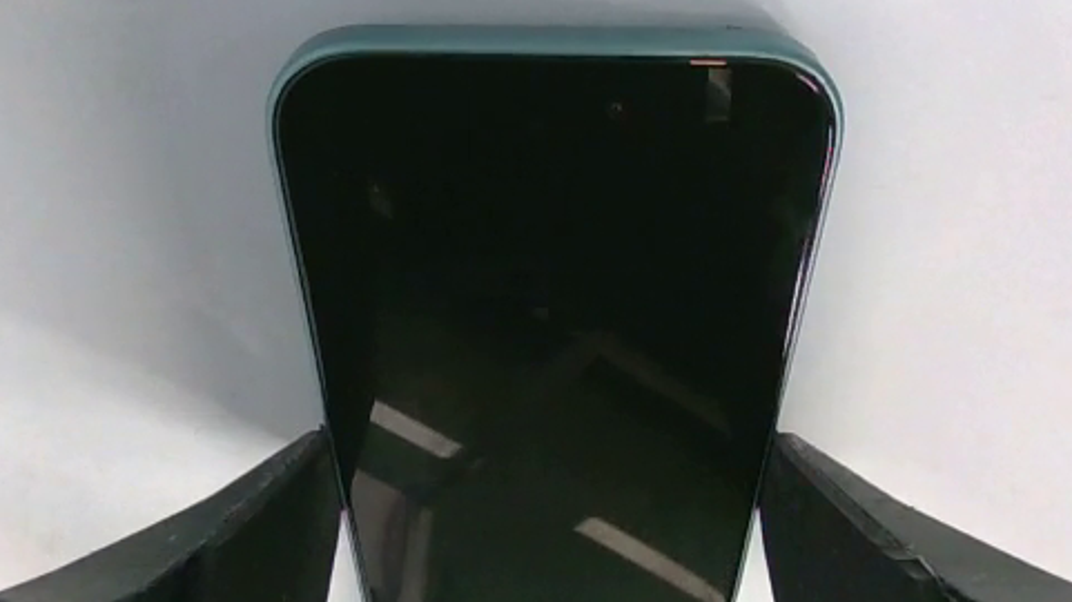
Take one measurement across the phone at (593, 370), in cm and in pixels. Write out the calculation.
Physical size ≈ 7.0 cm
Edge pixels: (319, 370), (783, 370)
Size in pixels = 783 - 319 = 464 px
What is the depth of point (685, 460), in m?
0.142
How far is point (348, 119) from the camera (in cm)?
10.8
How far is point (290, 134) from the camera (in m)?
0.110
